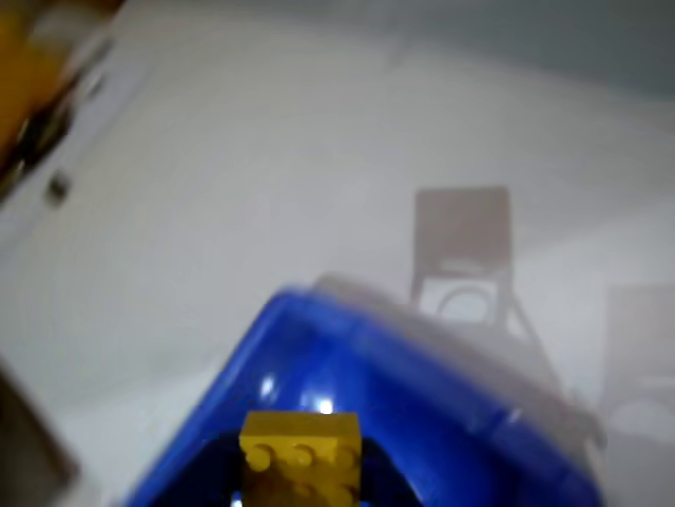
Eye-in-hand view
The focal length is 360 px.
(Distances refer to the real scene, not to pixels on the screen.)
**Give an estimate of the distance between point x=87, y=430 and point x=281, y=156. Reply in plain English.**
Roughly 23 cm.

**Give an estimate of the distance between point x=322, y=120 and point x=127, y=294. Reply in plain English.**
Roughly 18 cm.

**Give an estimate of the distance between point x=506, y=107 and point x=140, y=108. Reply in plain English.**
Roughly 28 cm.

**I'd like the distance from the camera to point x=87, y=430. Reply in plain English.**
The depth is 25 cm.

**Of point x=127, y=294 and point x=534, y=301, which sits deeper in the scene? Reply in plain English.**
Point x=127, y=294.

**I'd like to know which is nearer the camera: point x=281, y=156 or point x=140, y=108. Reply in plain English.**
That would be point x=281, y=156.

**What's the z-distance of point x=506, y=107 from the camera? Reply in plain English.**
It's 21 cm away.

